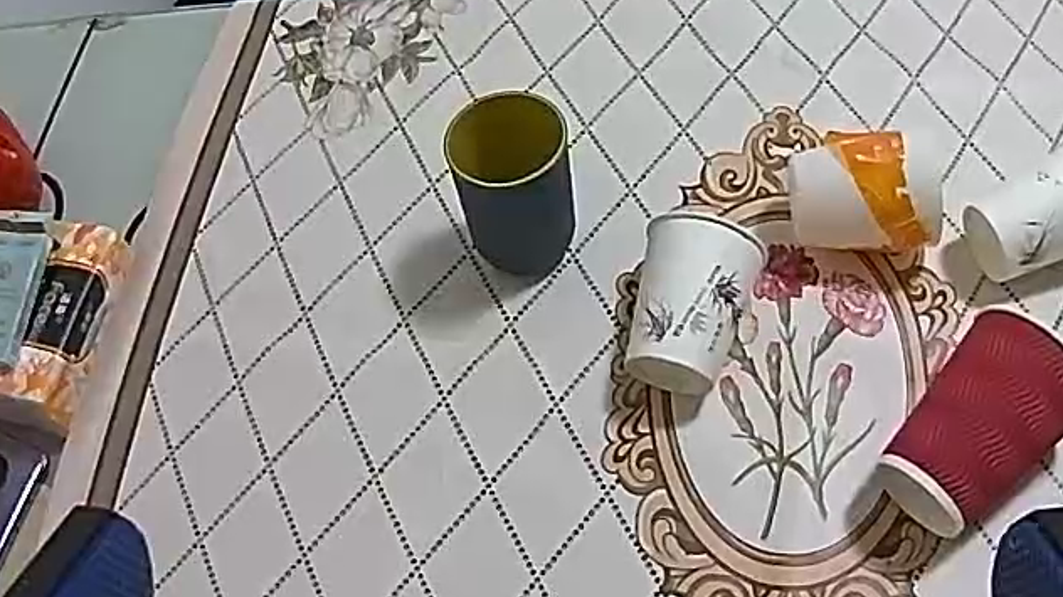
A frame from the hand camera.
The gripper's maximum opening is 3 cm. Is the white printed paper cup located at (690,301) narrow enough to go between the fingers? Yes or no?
no
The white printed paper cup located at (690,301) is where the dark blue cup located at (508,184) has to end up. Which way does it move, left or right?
right
